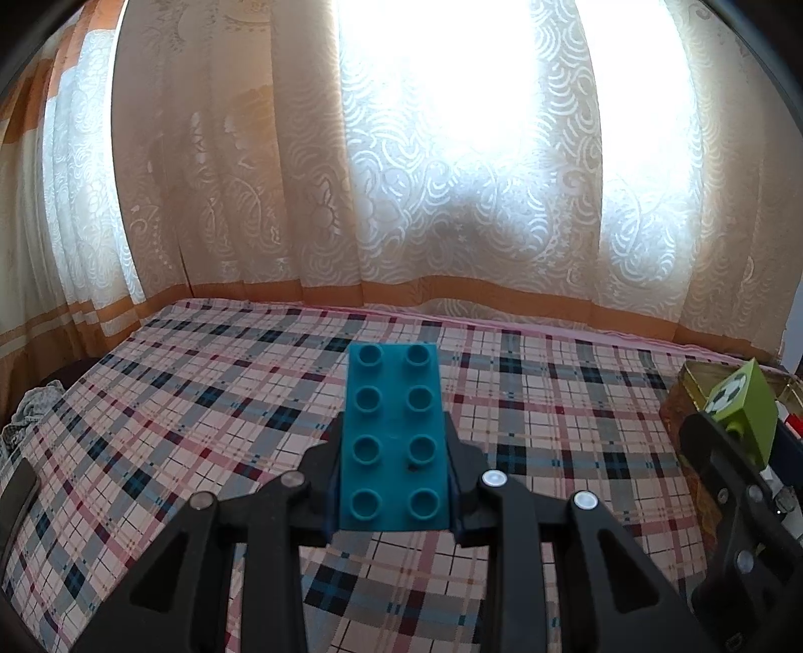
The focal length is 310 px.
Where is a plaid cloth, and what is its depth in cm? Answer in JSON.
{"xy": [216, 398], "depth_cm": 23.8}
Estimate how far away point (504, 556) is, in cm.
5.1
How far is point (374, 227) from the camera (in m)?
0.308
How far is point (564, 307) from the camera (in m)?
0.312
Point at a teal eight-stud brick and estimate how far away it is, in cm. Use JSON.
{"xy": [394, 479], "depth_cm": 8.1}
